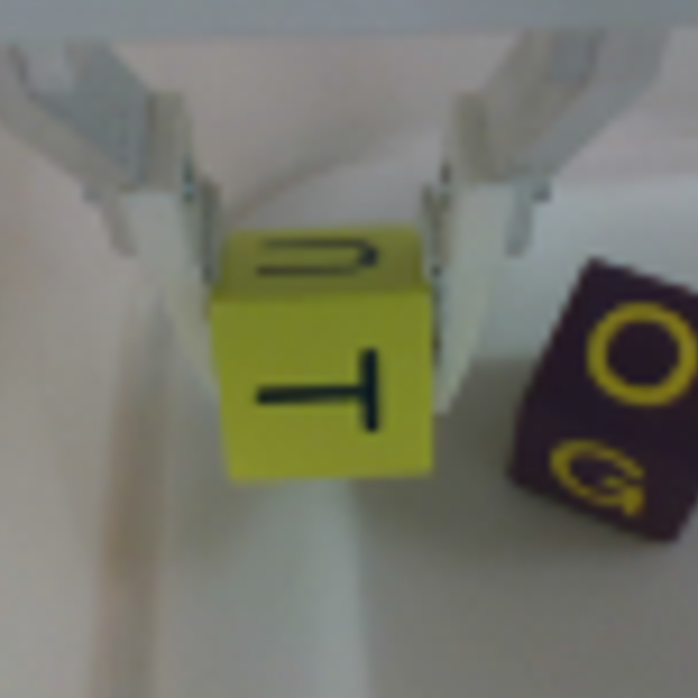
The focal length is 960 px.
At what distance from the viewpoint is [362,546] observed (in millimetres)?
199

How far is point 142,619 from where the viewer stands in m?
0.191

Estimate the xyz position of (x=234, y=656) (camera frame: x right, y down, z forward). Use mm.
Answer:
(-22, 60, 188)

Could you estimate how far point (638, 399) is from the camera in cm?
17.1

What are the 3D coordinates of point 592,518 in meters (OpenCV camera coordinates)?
(0.050, 0.035, 0.198)

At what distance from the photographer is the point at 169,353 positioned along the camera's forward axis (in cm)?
22.5

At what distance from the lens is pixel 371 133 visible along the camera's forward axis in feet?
0.821

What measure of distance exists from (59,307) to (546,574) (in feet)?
0.364

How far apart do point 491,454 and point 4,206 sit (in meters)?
0.110

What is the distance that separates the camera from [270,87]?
0.233 meters

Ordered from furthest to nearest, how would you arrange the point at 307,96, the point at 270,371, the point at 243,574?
the point at 307,96
the point at 243,574
the point at 270,371

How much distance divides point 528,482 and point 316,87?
110 mm

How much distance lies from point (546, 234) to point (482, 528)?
80 mm

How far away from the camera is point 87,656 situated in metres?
0.179

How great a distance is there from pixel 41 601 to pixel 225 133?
12.0 centimetres

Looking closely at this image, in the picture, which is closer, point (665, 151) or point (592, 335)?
point (592, 335)

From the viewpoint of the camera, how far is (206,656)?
7.39 inches

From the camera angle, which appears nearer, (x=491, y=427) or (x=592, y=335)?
(x=592, y=335)

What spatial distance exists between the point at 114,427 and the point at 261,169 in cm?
7.8

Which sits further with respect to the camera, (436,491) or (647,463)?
(436,491)

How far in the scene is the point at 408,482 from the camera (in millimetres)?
206

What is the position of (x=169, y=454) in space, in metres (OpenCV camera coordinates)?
(-0.039, 0.023, 0.211)

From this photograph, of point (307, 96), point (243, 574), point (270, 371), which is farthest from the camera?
point (307, 96)
